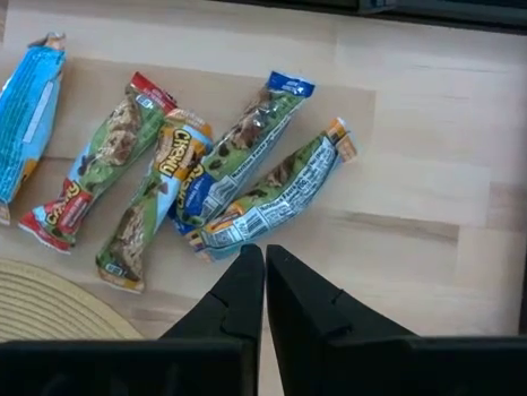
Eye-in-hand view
fingertip plane to the silver bar at pixel [271, 198]:
136 mm
the silver bar at pixel [271, 198] left-right offset:
Right: 14 mm
